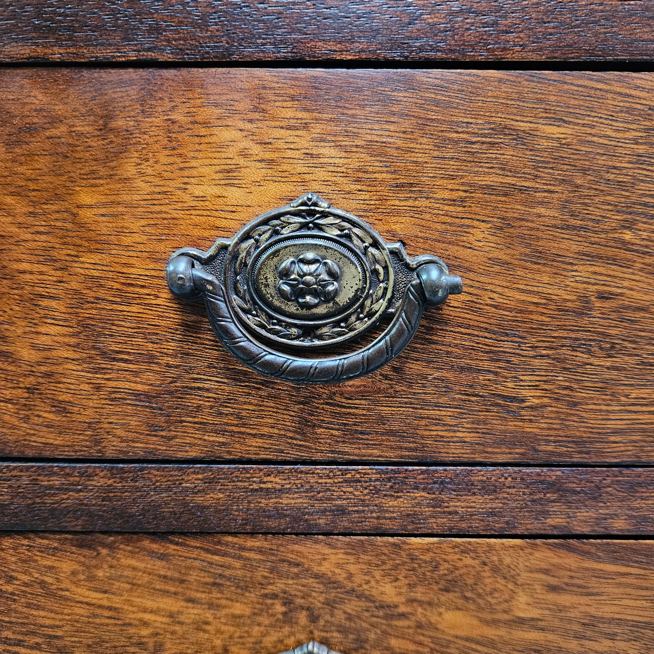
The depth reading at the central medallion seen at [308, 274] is 19.3 centimetres.
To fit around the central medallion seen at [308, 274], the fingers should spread 5.0 centimetres.
